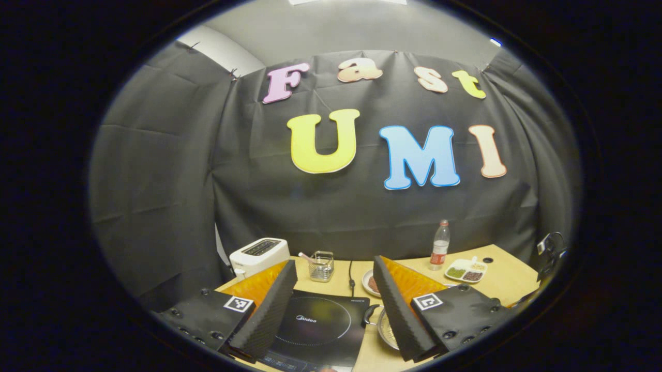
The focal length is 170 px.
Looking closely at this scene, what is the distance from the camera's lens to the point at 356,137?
0.690 m

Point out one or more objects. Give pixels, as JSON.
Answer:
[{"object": "cooktop", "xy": [315, 330]}]

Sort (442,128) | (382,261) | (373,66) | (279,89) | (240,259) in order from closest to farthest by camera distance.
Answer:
1. (382,261)
2. (240,259)
3. (442,128)
4. (373,66)
5. (279,89)

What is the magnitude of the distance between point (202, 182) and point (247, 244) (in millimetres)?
475

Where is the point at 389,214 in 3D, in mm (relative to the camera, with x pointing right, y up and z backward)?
(244, -122, -653)

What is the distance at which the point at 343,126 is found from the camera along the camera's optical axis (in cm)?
69.9

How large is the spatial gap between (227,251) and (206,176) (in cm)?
54.4

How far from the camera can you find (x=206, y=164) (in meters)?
0.743

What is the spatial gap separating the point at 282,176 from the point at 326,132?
0.309 metres

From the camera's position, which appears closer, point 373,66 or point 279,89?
point 373,66

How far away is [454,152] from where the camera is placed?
0.584 metres

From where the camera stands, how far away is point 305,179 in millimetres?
729

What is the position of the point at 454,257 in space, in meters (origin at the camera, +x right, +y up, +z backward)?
(0.543, -0.340, -0.515)

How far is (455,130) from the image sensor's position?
58.2 centimetres

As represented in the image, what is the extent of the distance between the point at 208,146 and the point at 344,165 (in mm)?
812

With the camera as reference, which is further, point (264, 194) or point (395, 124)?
point (264, 194)

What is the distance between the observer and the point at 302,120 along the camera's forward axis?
733mm

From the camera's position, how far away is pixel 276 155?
75.2 cm
